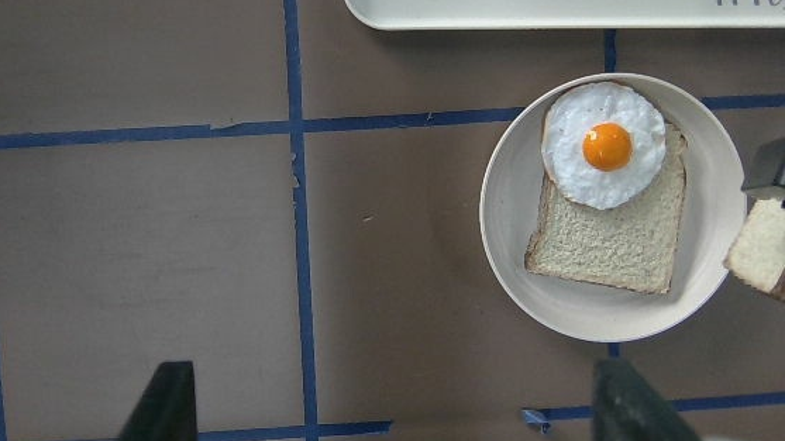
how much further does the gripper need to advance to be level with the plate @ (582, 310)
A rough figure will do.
~329 millimeters.
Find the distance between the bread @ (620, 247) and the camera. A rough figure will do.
~488 millimeters.
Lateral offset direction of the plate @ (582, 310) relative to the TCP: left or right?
Right.
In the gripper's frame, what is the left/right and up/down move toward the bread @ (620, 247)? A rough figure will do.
199 millimeters right; 55 millimeters down.
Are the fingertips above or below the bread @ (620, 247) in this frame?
Below.
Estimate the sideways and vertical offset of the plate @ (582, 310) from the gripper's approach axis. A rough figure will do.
175 millimeters right; 106 millimeters down.
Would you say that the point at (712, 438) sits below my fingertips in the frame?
Yes.
